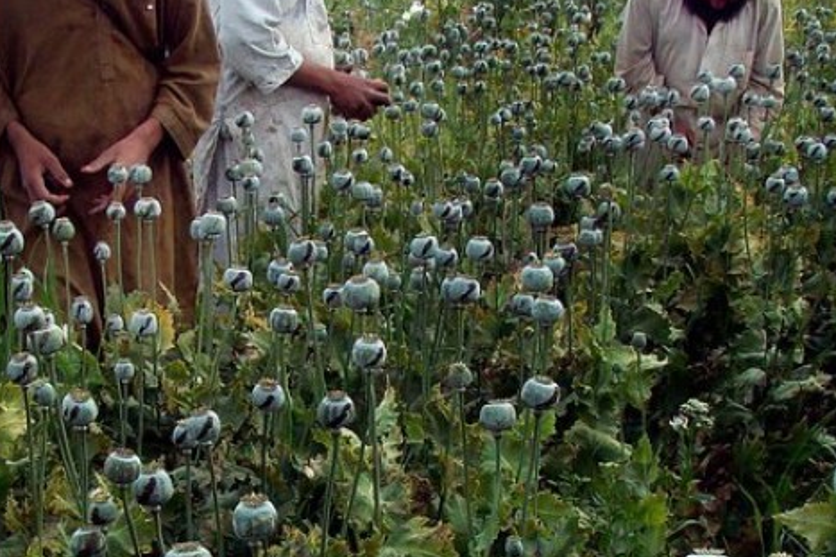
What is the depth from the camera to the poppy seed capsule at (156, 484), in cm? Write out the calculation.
Edges: (152, 464), (152, 509)
True size parallel to the image plane ≈ 5.5 cm
Size in the image = 509 − 464 = 45 px
Focal length ≈ 1440 px
Depth = focal length × true size ÷ size in the image = 1440 × 5.5 ÷ 45 = 176.0 cm
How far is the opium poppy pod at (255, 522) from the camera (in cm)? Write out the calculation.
Edges: (255, 493), (255, 545)
True size parallel to the image plane ≈ 6.2 cm
Size in the image = 545 − 493 = 52 px
Depth = focal length × true size ÷ size in the image = 1440 × 6.2 ÷ 52 = 171.7 cm
